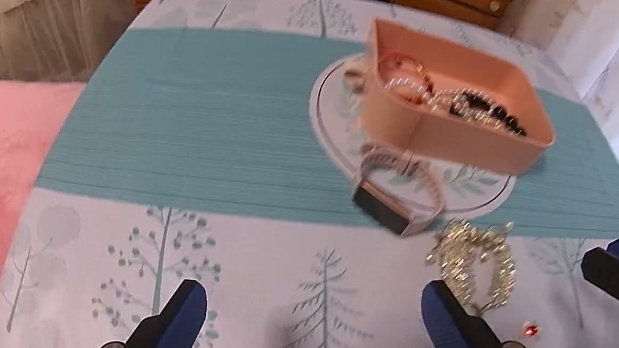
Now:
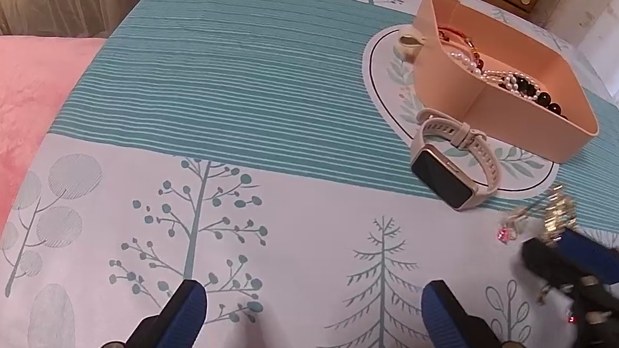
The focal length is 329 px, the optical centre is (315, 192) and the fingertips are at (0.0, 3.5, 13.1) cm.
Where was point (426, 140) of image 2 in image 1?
[366, 173]
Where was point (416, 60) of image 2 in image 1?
[363, 91]
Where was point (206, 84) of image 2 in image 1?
[167, 134]
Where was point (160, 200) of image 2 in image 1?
[130, 245]
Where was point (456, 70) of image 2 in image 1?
[392, 104]
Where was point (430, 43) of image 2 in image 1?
[372, 76]
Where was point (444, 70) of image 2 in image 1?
[385, 103]
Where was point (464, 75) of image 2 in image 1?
[400, 108]
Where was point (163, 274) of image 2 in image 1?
[135, 308]
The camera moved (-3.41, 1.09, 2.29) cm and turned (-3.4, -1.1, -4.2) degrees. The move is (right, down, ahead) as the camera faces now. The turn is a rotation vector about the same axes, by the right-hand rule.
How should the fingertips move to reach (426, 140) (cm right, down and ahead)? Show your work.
Match in image 1: (366, 173)
Lens distortion: too large to triangulate
Estimated depth ≈ 24.3 cm
Right of the camera ≈ 8.6 cm
Down from the camera ≈ -4.1 cm
From the fingertips = (right, down, depth) − fingertips = (8.6, -4.1, 24.3) − (0.0, 3.5, 13.1) = (8.6, -7.6, 11.2) cm
Between the fingers? no
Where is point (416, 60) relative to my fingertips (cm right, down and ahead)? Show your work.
Match in image 1: (363, 91)
Lens distortion: too large to triangulate
Estimated depth ≈ 27.8 cm
Right of the camera ≈ 9.4 cm
Down from the camera ≈ -12.3 cm
From the fingertips = (right, down, depth) − fingertips = (9.4, -12.3, 27.8) − (0.0, 3.5, 13.1) = (9.4, -15.8, 14.7) cm
Between the fingers? no
